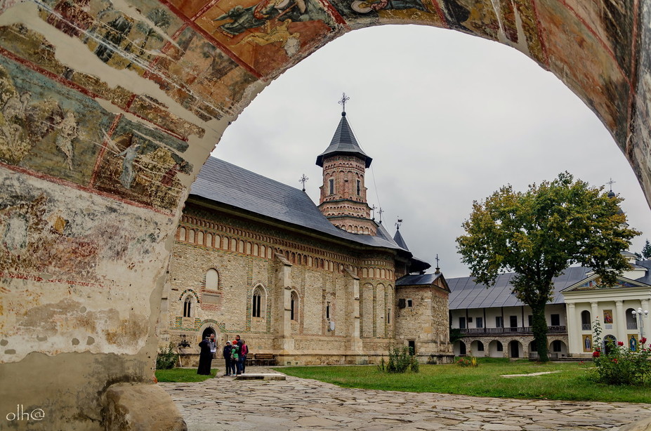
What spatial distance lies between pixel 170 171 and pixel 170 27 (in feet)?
5.50

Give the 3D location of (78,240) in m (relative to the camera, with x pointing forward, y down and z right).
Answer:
(5.29, 0.25, -2.50)

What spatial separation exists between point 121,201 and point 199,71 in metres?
1.63

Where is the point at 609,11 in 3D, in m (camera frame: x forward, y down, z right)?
(2.85, -1.11, 1.54)

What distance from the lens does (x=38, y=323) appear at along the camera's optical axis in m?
4.97

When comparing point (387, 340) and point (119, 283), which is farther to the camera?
point (387, 340)

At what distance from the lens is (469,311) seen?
54250mm

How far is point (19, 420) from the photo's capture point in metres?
4.79

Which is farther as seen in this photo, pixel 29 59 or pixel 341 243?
pixel 341 243

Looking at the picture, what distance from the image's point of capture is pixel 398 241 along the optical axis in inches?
1882

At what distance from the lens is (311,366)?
25.1 meters

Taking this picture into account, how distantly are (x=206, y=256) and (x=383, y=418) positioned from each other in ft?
58.1

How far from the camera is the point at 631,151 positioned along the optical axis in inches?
131

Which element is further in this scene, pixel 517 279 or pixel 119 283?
pixel 517 279

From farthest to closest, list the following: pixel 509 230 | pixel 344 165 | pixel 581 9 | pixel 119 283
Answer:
pixel 344 165 → pixel 509 230 → pixel 119 283 → pixel 581 9

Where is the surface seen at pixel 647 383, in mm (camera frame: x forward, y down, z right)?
(11305, 3629, 6955)

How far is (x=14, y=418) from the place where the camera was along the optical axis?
15.6 ft

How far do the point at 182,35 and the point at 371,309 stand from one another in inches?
1179

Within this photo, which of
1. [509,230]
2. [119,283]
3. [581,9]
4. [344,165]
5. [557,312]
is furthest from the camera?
[557,312]

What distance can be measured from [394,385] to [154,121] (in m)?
9.52

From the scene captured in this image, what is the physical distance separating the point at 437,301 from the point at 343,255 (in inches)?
344

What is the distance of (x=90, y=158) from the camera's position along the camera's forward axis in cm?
528

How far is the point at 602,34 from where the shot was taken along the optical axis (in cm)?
305
